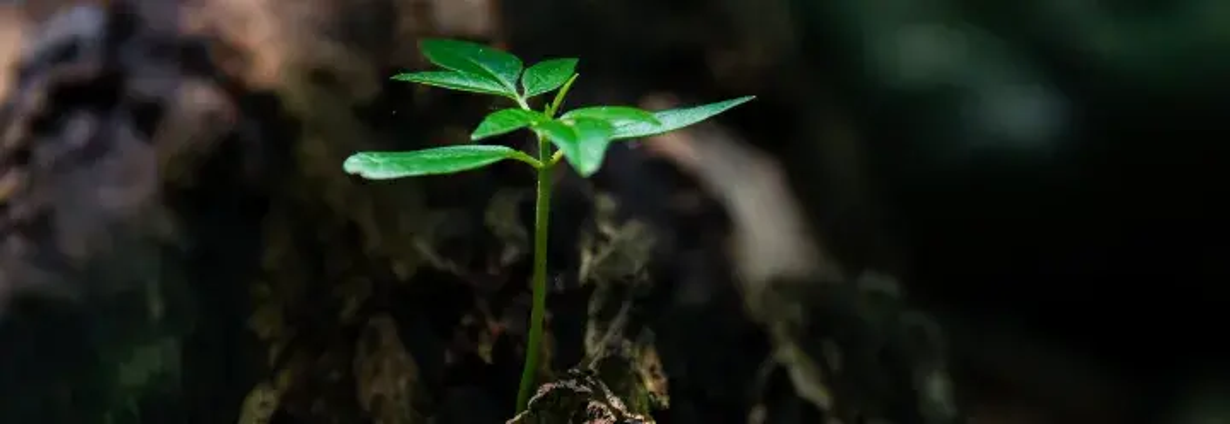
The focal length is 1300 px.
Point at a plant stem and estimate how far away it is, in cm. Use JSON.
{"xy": [537, 276], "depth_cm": 27.7}
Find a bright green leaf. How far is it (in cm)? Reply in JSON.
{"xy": [427, 161], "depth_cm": 24.3}
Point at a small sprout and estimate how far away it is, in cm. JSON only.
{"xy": [547, 129], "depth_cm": 23.2}
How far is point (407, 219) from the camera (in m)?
0.36
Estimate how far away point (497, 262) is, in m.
0.35
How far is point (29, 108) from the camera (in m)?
0.35
